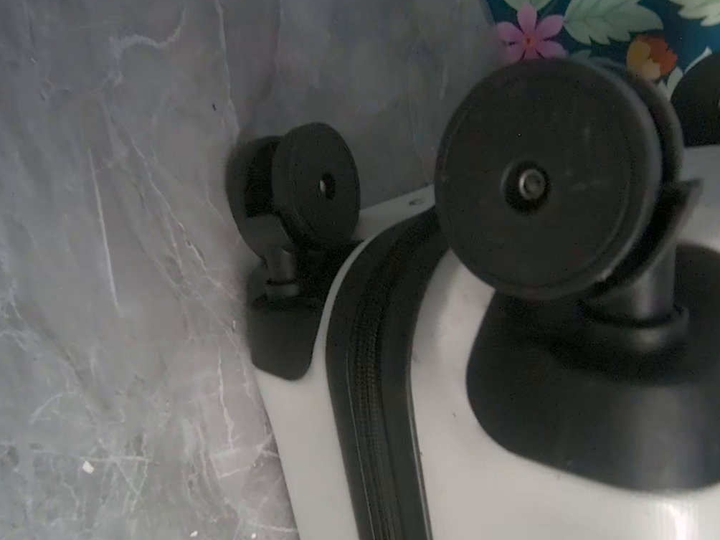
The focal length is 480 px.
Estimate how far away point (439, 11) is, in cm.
34.6
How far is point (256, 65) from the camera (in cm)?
25.1
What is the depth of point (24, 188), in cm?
18.9
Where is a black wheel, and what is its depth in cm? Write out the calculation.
Location: (552, 160)
Endpoints: (439, 152), (654, 206)
Size in the image = √((654 − 439)² + (206 − 152)²) = 222 px
Real size ≈ 5.6 cm
Depth = focal length × real size / size in the image = 480 × 5.6 / 222 = 12.1 cm
